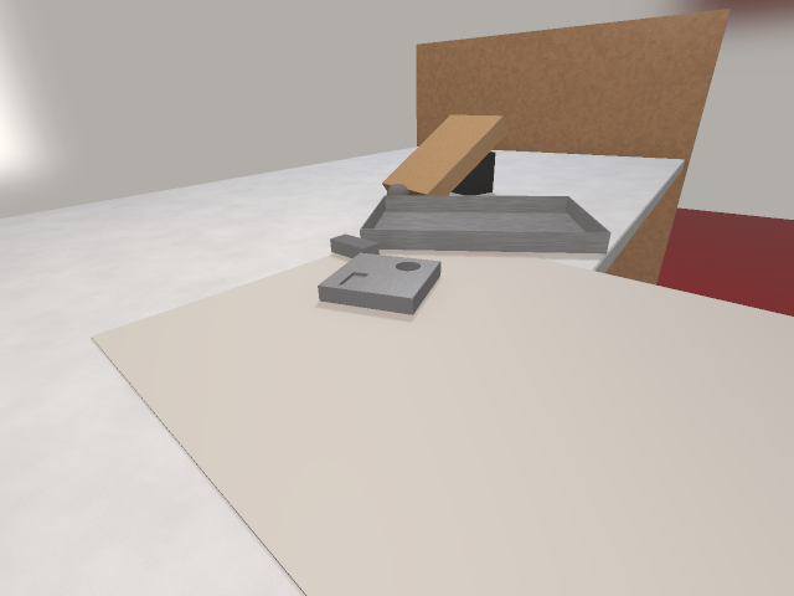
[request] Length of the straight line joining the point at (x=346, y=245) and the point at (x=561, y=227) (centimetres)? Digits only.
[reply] 30
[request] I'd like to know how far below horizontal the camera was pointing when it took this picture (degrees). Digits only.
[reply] 26
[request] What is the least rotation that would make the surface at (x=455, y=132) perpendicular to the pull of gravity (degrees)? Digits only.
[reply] 34
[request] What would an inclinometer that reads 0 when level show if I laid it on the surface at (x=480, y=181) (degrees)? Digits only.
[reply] 90
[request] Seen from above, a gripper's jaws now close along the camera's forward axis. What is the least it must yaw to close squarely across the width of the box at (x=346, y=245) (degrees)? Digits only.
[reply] 41
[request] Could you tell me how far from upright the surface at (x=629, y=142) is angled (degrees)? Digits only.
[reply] 0
